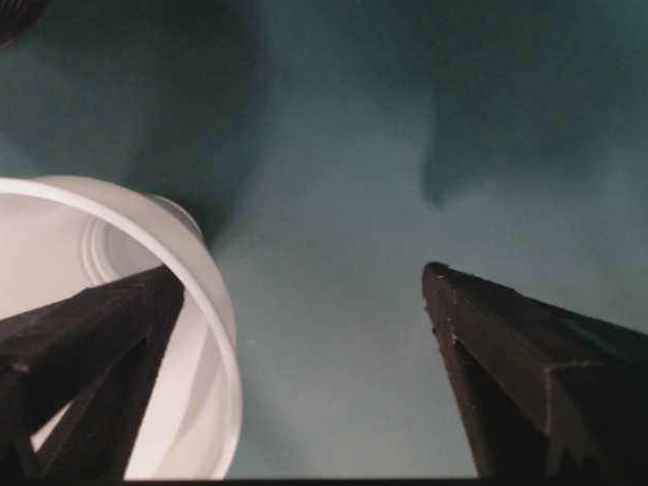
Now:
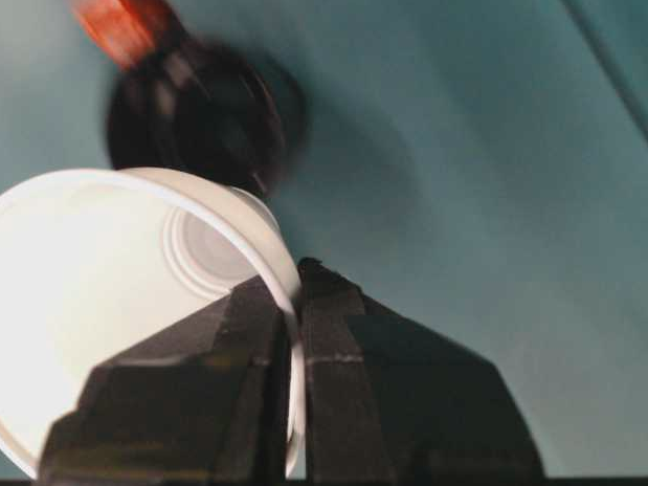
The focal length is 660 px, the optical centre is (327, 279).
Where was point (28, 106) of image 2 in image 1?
out of view
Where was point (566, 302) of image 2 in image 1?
[521, 213]
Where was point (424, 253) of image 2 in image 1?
[281, 133]
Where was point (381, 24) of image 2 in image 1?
out of view
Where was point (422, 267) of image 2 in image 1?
[279, 157]
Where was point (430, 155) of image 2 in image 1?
out of view
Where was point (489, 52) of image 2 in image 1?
out of view
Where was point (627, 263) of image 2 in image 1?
[623, 146]
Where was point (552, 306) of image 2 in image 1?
[497, 221]
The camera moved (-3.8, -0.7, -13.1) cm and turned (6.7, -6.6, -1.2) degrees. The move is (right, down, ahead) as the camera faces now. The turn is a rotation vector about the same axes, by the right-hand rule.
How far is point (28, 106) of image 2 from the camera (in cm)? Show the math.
Match in image 1: out of view, so can't triangulate
Depth ≈ 32.9 cm
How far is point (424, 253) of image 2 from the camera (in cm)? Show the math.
Match in image 1: (281, 133)
Lens distortion: small
With the camera's turn undone = (281, 133) rotated by (-6.7, 6.6, 1.2) degrees = (360, 212)
Disparity in x = 360 - 424 = -64 px
Pixels from centre = 360 - 327 = 33 px
Depth = (focal length × move right - pixels from centre × move ahead) / disparity = (660 × (-3.8) - 33 × (-13.1)) / (-64) = (-2508 - (-432.3)) / (-64) = -2075.7 / (-64) = 32.4 cm
